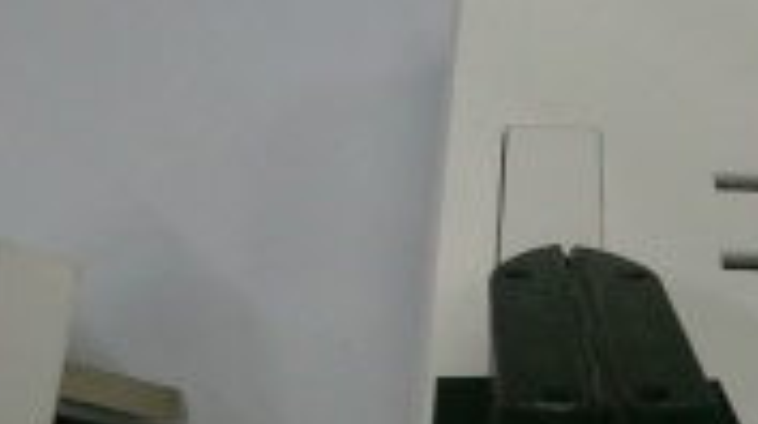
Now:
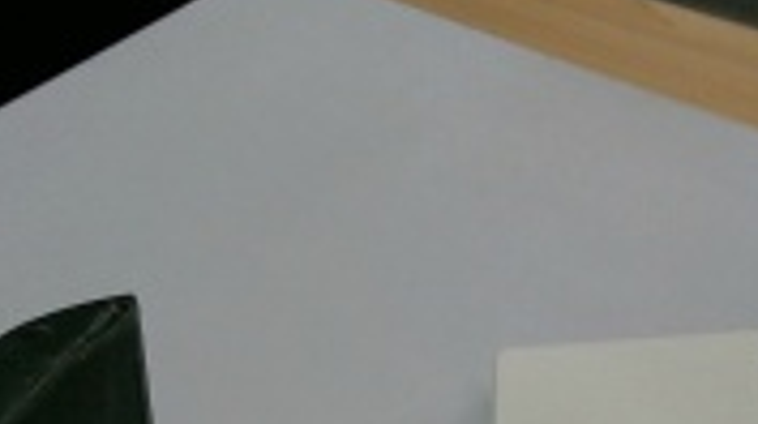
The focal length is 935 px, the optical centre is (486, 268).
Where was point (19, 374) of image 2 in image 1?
on the gripper
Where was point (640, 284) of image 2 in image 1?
out of view
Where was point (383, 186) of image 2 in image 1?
out of view
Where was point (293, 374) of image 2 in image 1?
out of view
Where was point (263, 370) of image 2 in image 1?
out of view
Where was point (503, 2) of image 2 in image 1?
out of view
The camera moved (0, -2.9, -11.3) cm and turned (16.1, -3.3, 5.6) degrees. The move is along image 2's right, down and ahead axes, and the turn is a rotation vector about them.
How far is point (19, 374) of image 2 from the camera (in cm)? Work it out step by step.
In image 1: it moves with the camera, so can't triangulate
Depth by eye: about 7.6 cm
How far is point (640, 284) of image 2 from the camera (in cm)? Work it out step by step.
In image 1: out of view, so can't triangulate
Depth by eye: about 31.7 cm
